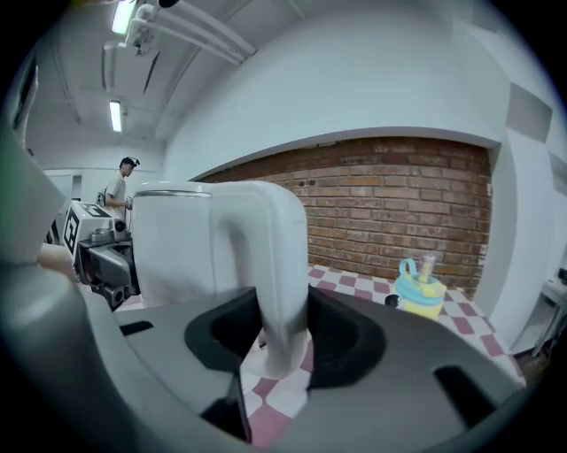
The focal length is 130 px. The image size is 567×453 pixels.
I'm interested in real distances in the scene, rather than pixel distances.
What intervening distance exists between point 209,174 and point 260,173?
0.899m

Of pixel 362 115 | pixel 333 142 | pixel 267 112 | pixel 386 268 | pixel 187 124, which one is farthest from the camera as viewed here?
pixel 187 124

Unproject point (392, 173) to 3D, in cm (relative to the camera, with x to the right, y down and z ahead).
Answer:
(53.3, -25.4, 53.5)

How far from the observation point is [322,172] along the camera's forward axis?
2.435ft

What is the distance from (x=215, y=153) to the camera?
3.761ft

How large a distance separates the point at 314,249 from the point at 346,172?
48.6cm

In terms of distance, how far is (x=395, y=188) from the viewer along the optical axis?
0.535 m

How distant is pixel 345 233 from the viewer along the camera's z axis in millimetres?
693

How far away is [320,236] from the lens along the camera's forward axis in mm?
777

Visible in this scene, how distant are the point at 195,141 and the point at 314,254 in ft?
6.697

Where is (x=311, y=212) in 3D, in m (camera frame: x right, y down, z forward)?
(0.163, -0.074, 0.801)

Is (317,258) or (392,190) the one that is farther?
(317,258)

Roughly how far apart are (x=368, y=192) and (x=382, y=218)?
0.147m

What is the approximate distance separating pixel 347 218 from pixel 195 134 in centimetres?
218.1

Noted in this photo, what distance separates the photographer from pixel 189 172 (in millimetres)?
1568

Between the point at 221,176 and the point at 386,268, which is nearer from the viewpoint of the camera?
the point at 386,268

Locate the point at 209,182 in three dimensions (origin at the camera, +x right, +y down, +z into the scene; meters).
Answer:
(-0.929, -0.524, 1.489)

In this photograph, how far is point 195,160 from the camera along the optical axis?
144.1 centimetres

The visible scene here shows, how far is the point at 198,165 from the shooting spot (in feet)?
4.521

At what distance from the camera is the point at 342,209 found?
0.696 metres

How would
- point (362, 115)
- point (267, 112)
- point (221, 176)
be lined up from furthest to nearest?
point (221, 176), point (267, 112), point (362, 115)

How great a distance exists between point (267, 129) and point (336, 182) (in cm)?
56.8

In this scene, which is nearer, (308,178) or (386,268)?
(386,268)
